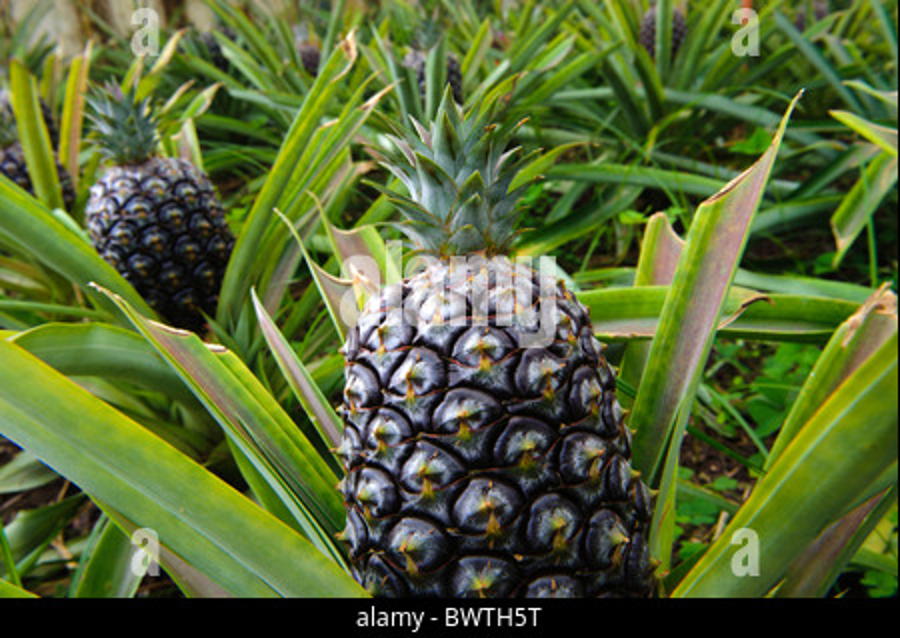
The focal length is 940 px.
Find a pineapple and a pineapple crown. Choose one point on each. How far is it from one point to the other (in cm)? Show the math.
Pineapple: pixel (483, 403), depth ≈ 35.6 cm
Pineapple crown: pixel (459, 181), depth ≈ 39.0 cm
Offset in the image plane ≈ 8.9 cm
Depth offset = 39.0 − 35.6 = 3.4 cm
Straight-line distance = √(offset in the image plane² + depth offset²) = √(8.9² + 3.4²) = 9.5 cm
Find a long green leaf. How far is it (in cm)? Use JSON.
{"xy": [695, 309], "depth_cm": 39.4}
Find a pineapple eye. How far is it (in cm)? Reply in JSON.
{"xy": [487, 507], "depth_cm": 35.3}
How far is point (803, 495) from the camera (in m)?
0.30
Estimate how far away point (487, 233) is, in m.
0.39
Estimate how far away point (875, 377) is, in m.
0.28
